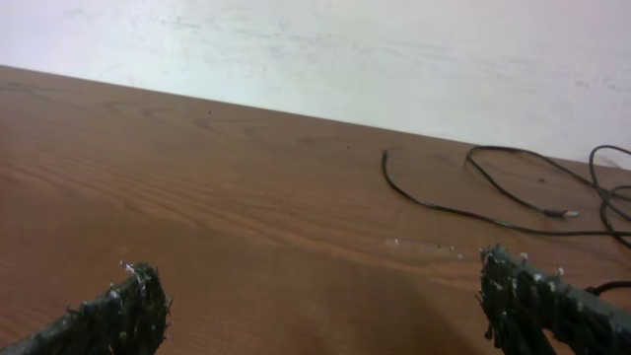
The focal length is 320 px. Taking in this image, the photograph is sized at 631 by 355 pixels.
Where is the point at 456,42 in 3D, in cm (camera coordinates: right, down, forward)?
(23.2, -21.4, 51.1)

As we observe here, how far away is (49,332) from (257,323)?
0.723ft

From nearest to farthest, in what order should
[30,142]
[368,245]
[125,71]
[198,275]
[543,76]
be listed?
1. [198,275]
2. [368,245]
3. [30,142]
4. [543,76]
5. [125,71]

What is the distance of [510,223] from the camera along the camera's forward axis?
39.8 cm

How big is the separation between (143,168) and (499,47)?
0.565m

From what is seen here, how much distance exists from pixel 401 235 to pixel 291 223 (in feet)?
0.417

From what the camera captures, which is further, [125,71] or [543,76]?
[125,71]

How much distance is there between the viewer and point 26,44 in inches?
27.78

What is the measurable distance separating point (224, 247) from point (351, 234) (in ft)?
0.455

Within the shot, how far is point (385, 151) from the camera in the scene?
530 mm

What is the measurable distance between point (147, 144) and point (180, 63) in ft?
0.760

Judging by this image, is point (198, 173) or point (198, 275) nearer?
point (198, 275)

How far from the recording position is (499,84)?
526 mm

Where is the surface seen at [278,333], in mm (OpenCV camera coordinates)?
(-27, 127, 257)

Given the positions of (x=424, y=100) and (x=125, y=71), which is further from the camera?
(x=125, y=71)

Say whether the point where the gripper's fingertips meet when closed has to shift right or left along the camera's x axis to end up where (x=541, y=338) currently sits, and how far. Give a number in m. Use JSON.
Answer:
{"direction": "right", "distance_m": 0.046}

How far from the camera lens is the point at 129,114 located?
57.4 centimetres

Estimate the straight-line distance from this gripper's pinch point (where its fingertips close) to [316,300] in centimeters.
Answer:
20.6

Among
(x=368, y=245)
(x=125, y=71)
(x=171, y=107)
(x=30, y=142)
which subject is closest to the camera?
(x=368, y=245)

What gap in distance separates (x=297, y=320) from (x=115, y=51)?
677 mm

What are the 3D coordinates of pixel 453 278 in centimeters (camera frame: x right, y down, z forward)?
(14.1, 10.3, 31.9)

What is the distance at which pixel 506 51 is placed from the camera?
501 mm

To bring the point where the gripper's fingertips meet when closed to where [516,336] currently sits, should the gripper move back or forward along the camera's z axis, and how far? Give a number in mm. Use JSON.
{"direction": "back", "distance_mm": 23}

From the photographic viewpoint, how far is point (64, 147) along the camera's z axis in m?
0.467

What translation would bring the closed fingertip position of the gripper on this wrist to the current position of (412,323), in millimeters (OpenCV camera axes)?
(86, 92, 179)

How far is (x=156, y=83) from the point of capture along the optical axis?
67.5 cm

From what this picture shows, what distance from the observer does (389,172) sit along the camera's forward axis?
47.9 cm
